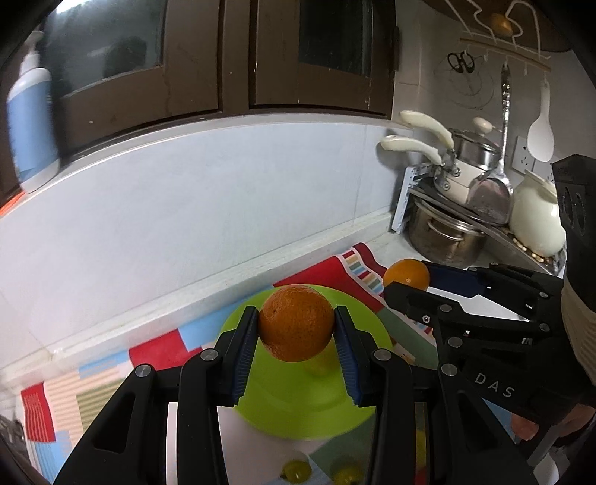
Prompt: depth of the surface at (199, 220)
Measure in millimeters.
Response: Approximately 247 mm.

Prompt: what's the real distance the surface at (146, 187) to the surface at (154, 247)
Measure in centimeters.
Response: I'd say 7.1 cm.

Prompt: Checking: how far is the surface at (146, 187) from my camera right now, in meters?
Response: 0.189 m, roughly.

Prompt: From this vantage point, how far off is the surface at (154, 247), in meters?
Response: I'd estimate 0.226 m.

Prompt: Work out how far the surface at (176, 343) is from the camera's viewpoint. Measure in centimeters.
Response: It's roughly 26.1 cm from the lens.

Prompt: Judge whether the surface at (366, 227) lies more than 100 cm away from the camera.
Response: no

